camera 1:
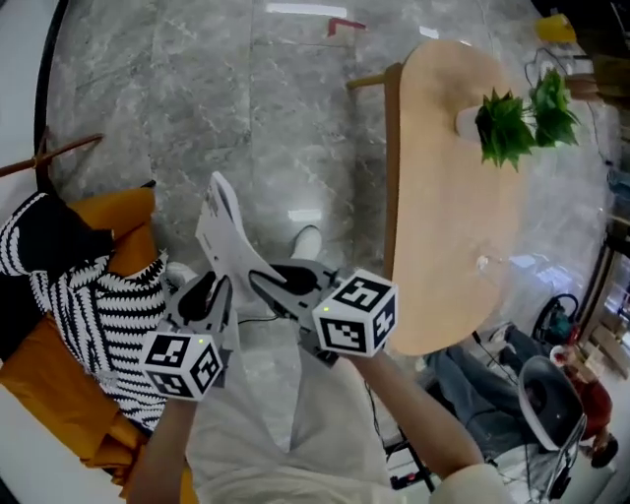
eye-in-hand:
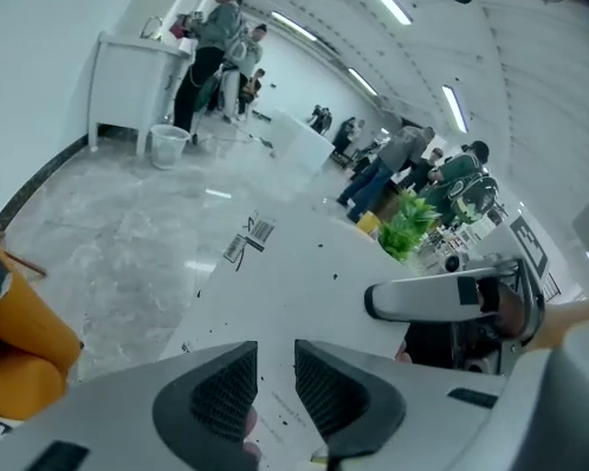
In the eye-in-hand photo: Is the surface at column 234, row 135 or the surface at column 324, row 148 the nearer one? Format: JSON {"estimate": "surface at column 234, row 135"}
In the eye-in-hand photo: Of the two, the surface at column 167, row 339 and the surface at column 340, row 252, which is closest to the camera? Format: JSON {"estimate": "surface at column 340, row 252"}
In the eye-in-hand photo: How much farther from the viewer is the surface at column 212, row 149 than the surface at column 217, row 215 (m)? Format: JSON {"estimate_m": 0.67}
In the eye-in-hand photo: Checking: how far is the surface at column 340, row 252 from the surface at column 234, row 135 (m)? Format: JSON {"estimate_m": 3.02}
